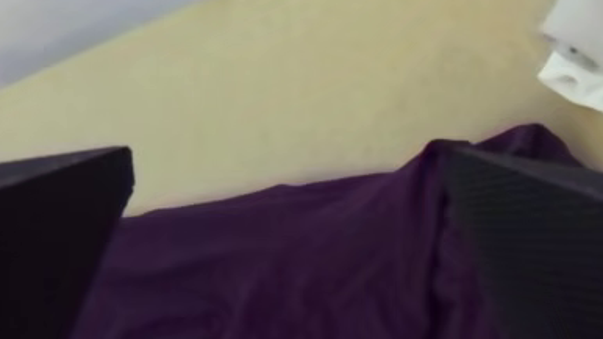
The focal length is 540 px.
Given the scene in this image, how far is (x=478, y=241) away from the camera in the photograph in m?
0.103

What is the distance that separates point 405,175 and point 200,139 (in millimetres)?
199

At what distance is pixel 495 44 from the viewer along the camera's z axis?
1.066 ft

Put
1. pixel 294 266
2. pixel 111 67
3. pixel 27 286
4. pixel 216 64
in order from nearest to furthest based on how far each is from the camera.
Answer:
pixel 27 286
pixel 294 266
pixel 216 64
pixel 111 67

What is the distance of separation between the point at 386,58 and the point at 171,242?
0.210 m

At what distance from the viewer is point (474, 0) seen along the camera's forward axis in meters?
0.341

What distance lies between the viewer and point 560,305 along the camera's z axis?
0.243 feet

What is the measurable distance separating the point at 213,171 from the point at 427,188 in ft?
0.636

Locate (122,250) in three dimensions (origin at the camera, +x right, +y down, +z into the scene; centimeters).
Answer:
(-14.6, 7.3, 42.9)

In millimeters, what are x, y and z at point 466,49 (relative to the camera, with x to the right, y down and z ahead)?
(109, -76, 336)

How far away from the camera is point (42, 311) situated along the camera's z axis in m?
0.078

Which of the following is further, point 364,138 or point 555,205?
point 364,138

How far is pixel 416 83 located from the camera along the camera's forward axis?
0.352 meters

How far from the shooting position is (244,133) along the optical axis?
42.2 cm

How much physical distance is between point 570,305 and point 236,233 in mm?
308

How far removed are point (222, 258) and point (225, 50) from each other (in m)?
0.190

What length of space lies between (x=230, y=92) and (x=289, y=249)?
159 millimetres

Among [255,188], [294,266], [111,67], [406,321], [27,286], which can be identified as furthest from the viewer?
[111,67]

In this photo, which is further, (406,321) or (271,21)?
(271,21)

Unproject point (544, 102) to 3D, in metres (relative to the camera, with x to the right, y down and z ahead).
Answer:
(0.146, -0.034, 0.299)

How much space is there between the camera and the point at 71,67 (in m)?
0.601

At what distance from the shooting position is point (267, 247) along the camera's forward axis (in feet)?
1.158

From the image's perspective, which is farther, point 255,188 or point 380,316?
point 255,188
